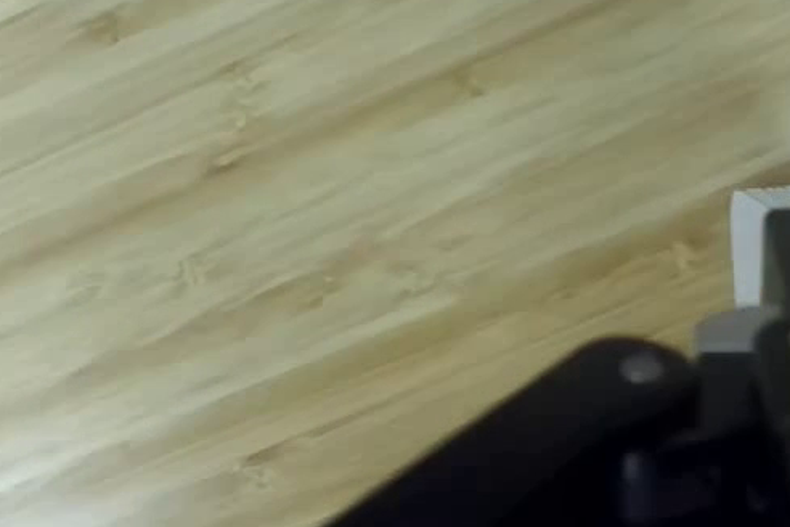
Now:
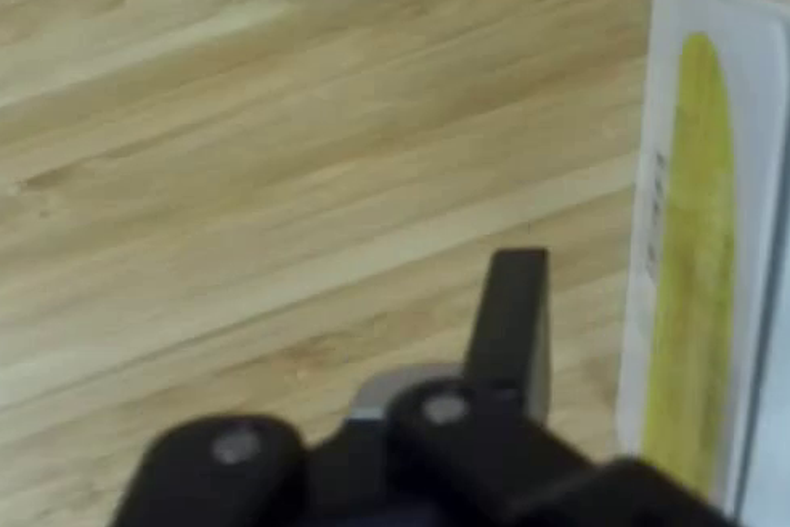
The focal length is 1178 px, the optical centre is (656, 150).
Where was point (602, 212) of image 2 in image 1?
hidden
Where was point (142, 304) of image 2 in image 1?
out of view
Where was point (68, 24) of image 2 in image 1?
[277, 323]
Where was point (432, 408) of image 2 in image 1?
on the gripper
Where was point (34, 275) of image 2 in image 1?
out of view
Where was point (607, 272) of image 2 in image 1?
hidden
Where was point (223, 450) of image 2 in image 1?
on the gripper
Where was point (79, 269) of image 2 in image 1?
out of view
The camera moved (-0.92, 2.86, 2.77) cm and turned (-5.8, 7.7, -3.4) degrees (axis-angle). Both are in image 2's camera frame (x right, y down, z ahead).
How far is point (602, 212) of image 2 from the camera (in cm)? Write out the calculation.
Same point in image 1: hidden, so can't triangulate
Depth: about 22.6 cm
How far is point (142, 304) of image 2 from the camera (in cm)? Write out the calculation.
Same point in image 1: out of view, so can't triangulate
Depth: about 22.3 cm
